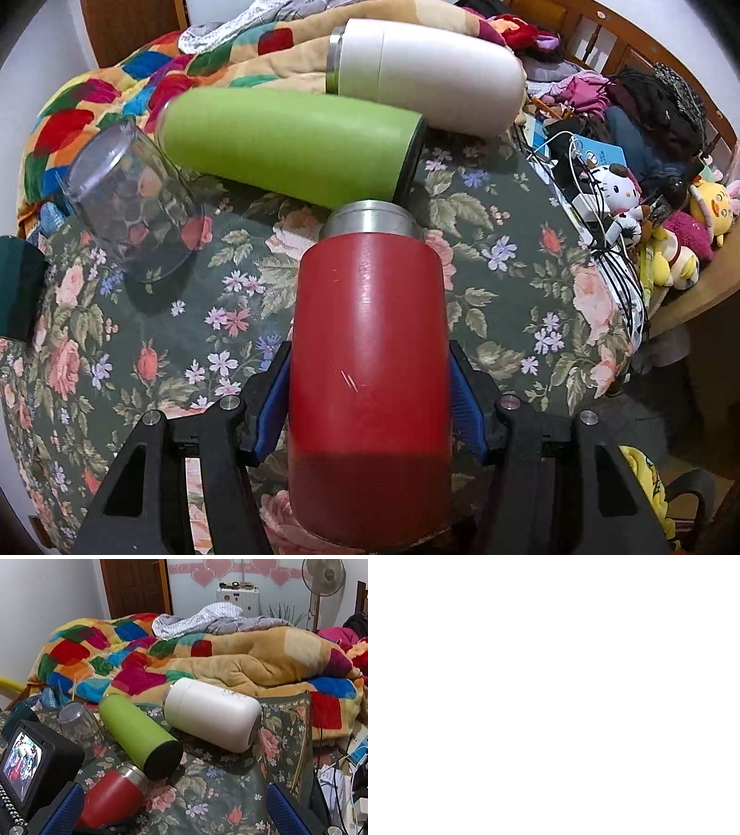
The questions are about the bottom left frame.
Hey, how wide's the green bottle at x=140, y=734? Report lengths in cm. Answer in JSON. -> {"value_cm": 6.3}
